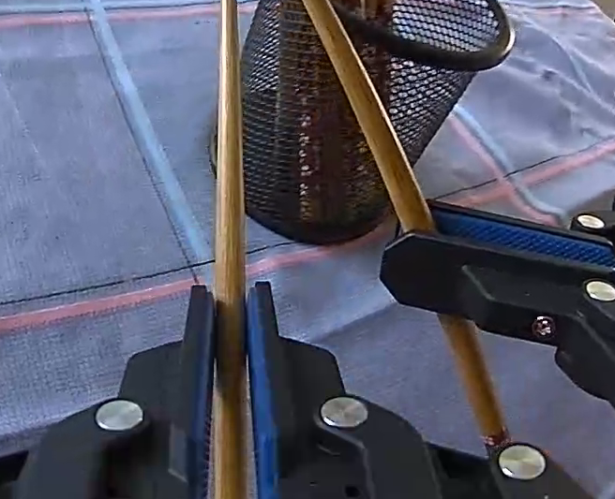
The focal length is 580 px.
Where along the depth axis is pixel x=121, y=86, counting from the camera? No need to be exact. 230 millimetres
Can you tell how far the chopstick at x=228, y=149 is from the camera? No need to be exact. 142 millimetres
depth of pixel x=119, y=72
No need to be exact. 234 millimetres
Along the viewing direction, how far away is pixel x=563, y=387? No need to be exact. 221 millimetres
What's the camera's distance to pixel x=613, y=441? No need to be exact. 214 millimetres
